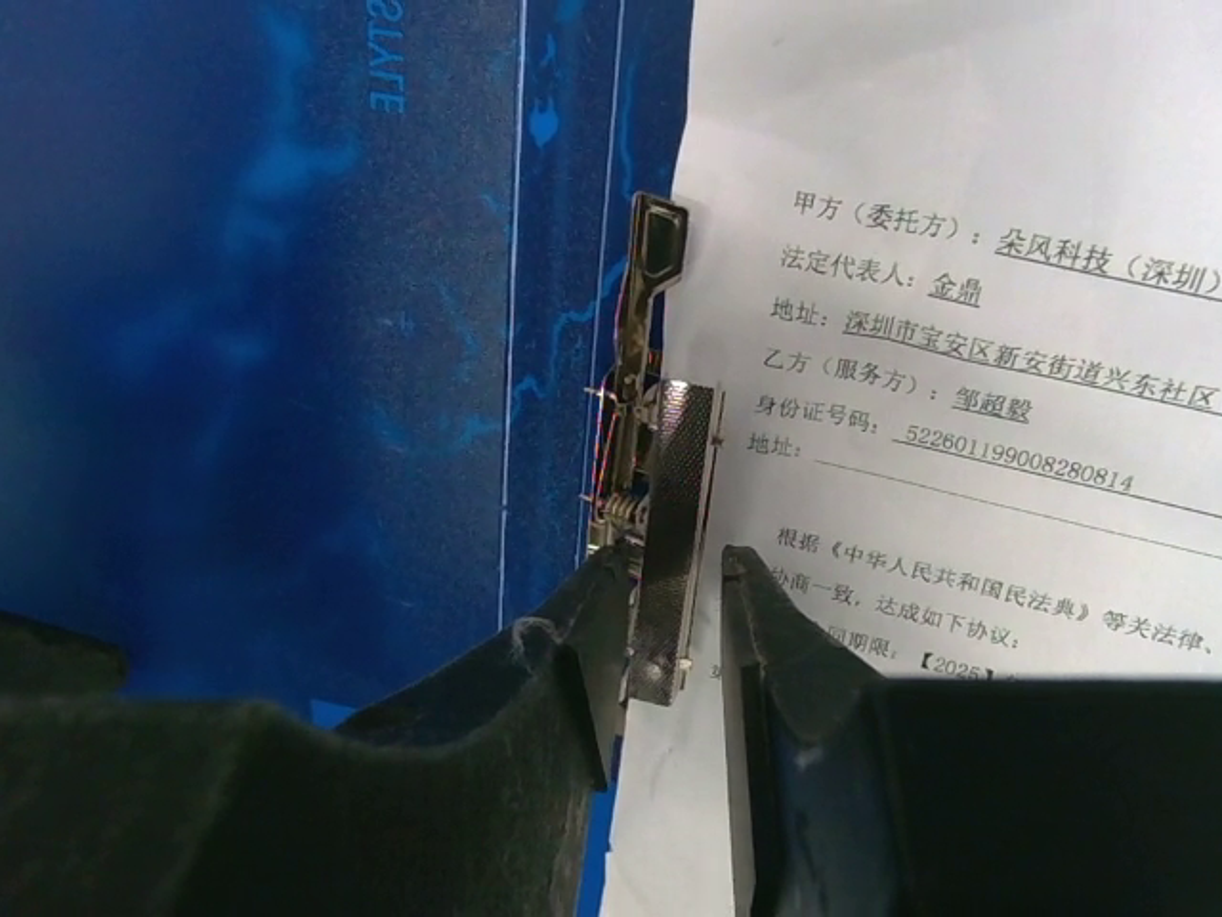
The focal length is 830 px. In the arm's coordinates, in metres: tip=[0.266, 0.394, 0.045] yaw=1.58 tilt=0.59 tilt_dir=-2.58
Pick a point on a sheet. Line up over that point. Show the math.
Sheet: at (1095, 304)
Where the gripper would land: (700, 525)
Offset right in the image: about 0.066 m
Offset up in the image: about 0.046 m
Image right, in the arm's axes = (cos(yaw), sin(yaw)) = (cos(1.58), sin(1.58)) = (-0.009, 1.000)
Image up, in the arm's axes = (-sin(yaw), cos(yaw)) = (-1.000, -0.009)
Move = offset right * image right + offset up * image up = 0.066 * (-0.009, 1.000) + 0.046 * (-1.000, -0.009) = (-0.047, 0.066) m
Target = tip + move = (0.266, 0.394) + (-0.047, 0.066) = (0.219, 0.460) m
Length of the move = sqrt((-0.047)^2 + 0.066^2) = 0.081 m
Lined up before the move (within 0.02 m)? 0.081 >= 0.02, so no
